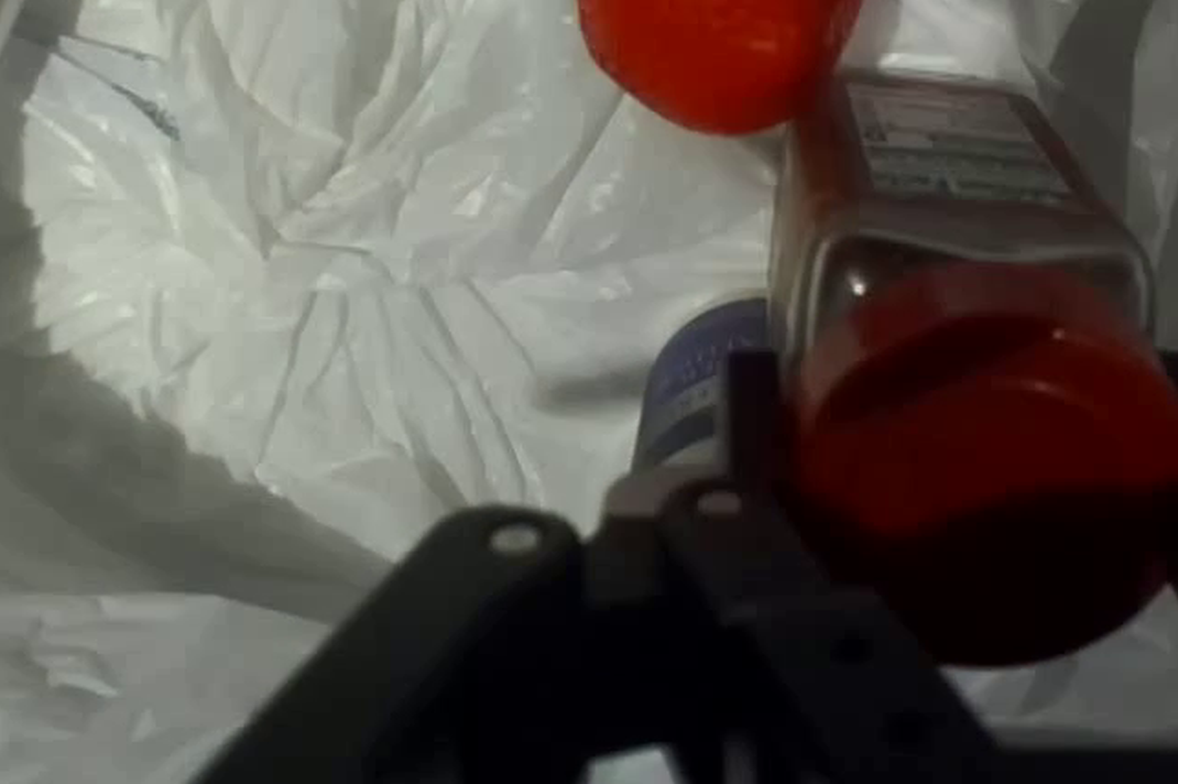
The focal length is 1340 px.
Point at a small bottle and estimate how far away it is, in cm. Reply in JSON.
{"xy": [993, 479], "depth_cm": 13.4}
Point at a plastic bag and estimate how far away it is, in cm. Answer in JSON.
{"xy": [130, 237], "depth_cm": 24.0}
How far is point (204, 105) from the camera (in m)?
0.229
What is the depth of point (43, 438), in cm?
25.2
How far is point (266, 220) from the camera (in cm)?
23.5
